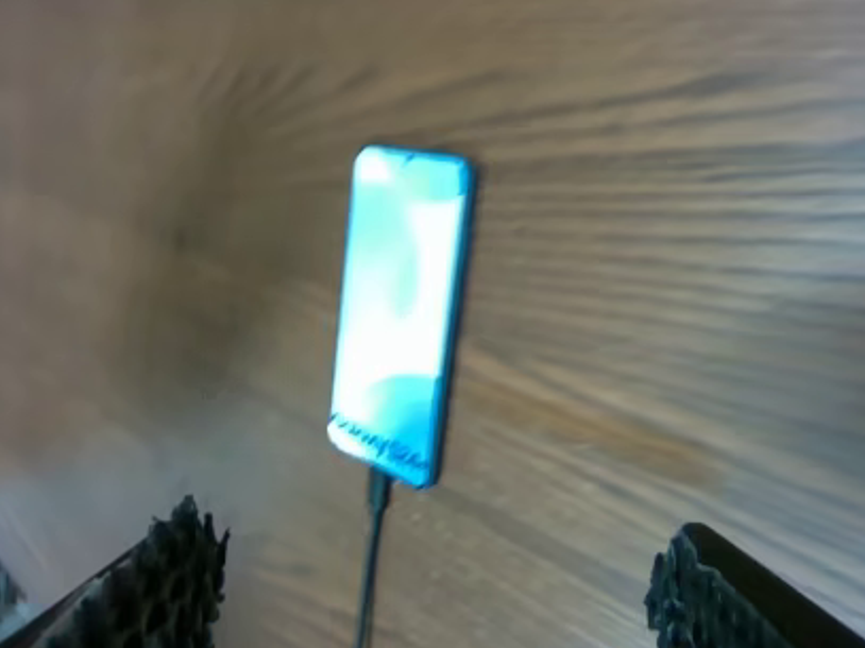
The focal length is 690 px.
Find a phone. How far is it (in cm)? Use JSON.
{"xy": [409, 181], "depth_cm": 32.2}
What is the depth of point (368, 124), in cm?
34.9
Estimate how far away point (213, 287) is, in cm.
45.2
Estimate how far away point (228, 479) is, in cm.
45.7
